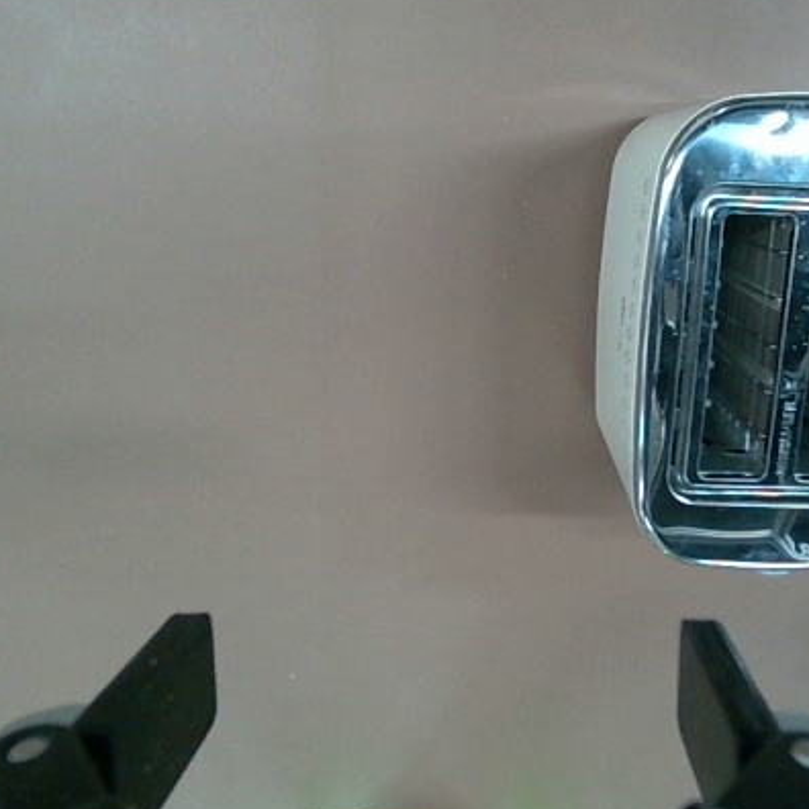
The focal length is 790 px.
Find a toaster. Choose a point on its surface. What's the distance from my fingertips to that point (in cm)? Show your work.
Where the fingertips would meet: pixel (454, 636), depth ~ 16.4 cm
Toaster: pixel (779, 223), depth ~ 39.5 cm
Ahead = object depth - fingertip depth = 39.5 - 16.4 = 23.1 cm
Right of the fingertips ~ 14.8 cm
Down from the fingertips ~ -12.2 cm
Distance = sqrt(ahead**2 + right**2 + down**2) = sqrt(23.1**2 + 14.8**2 + (-12.2)**2) = 30.0 cm
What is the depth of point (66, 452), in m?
0.590
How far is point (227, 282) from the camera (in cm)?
56.3
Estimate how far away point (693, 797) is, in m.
0.682
